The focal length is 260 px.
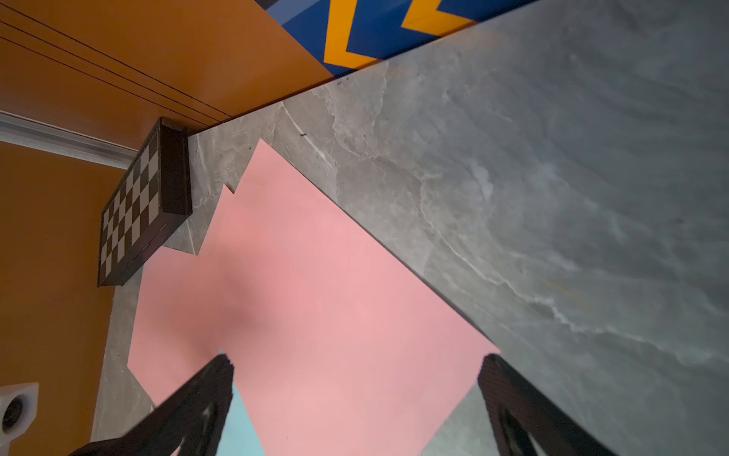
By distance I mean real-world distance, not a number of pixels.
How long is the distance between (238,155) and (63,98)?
0.30m

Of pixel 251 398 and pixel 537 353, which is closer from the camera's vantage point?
pixel 537 353

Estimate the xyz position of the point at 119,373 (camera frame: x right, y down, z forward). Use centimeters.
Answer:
(-44.8, 26.6, 48.1)

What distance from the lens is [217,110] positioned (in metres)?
0.37

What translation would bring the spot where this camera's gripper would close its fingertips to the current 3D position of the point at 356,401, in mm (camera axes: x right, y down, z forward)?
(-1, 72, 93)

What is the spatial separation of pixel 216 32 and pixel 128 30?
8.9cm

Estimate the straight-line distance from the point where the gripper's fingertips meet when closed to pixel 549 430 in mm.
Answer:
57

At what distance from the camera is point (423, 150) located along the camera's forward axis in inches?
7.20

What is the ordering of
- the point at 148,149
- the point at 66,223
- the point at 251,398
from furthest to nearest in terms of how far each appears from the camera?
the point at 66,223 → the point at 148,149 → the point at 251,398

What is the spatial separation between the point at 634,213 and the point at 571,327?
0.188 ft

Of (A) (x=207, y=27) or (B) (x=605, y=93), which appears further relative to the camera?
(A) (x=207, y=27)

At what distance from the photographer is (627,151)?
0.12 meters

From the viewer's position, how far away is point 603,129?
128 mm

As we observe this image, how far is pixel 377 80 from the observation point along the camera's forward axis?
0.21 metres

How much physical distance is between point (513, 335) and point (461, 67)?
0.527 ft

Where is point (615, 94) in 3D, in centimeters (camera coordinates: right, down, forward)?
(12.9, -6.0, 12.7)

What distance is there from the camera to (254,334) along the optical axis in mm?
265

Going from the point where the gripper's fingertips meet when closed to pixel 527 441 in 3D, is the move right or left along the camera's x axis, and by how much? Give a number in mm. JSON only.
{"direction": "right", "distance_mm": 52}

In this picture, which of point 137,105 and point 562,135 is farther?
point 137,105

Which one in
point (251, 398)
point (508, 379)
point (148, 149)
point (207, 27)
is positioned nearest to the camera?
point (508, 379)

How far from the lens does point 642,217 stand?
117 mm

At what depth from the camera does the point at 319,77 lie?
0.901ft

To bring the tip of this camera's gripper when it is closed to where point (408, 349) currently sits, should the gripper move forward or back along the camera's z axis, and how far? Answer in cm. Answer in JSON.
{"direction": "forward", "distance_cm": 7.6}

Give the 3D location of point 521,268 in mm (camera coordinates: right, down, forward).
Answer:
(91, 24, 140)

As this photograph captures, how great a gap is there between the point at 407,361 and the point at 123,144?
0.72 meters

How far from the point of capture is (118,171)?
603mm

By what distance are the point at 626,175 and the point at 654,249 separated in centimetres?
3.3
